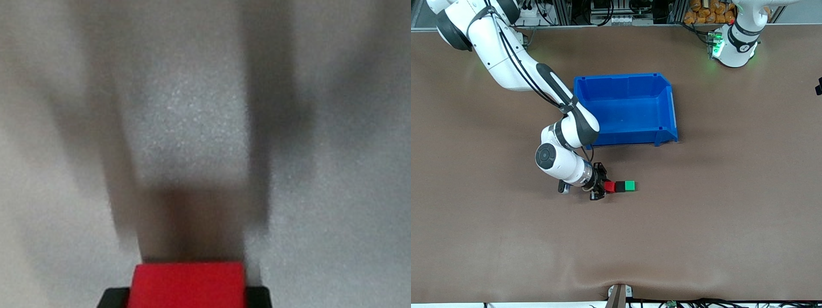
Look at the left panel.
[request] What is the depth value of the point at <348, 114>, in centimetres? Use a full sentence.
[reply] From the viewpoint of this photo, the point at <348, 114> is 14.5 centimetres away.
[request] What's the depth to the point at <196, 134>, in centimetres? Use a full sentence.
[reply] Looking through the camera, the point at <196, 134> is about 15.0 centimetres away.
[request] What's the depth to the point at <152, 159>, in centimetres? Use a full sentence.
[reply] Relative to the camera, the point at <152, 159> sits at a depth of 15.5 centimetres.
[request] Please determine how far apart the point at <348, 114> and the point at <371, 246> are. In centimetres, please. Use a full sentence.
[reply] As the crow flies, the point at <348, 114> to the point at <371, 246> is 5.4 centimetres.
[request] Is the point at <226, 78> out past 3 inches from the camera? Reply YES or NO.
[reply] YES.
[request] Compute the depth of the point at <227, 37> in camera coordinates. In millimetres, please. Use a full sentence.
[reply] The z-distance from the camera to the point at <227, 37> is 133 millimetres.
